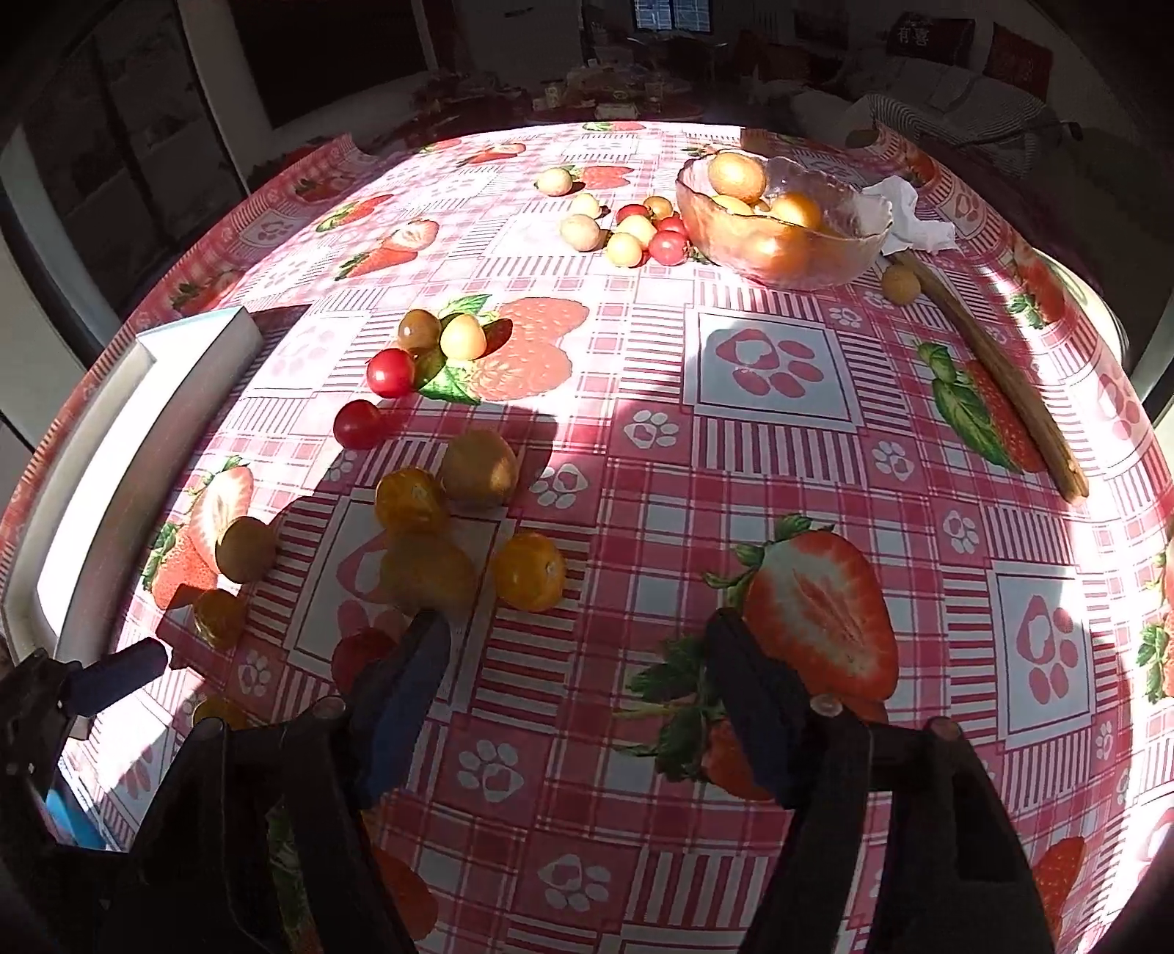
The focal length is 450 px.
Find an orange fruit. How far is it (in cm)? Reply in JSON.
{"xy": [527, 568], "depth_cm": 11.9}
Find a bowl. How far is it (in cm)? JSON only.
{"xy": [776, 253], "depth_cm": 17.4}
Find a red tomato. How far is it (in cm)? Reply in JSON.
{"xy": [389, 372], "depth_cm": 17.2}
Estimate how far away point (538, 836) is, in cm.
9.6
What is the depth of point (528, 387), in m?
0.179
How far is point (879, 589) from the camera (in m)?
0.118
